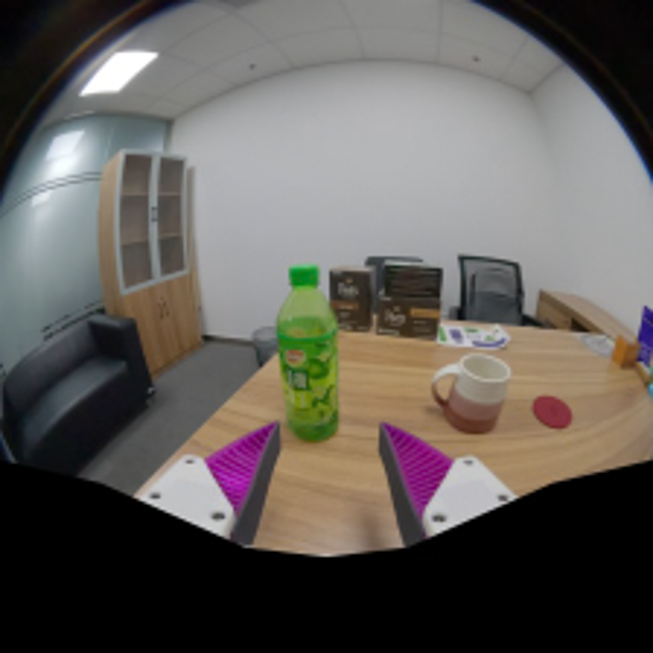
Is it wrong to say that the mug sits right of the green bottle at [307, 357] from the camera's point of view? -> no
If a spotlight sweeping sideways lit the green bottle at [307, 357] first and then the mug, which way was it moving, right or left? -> right
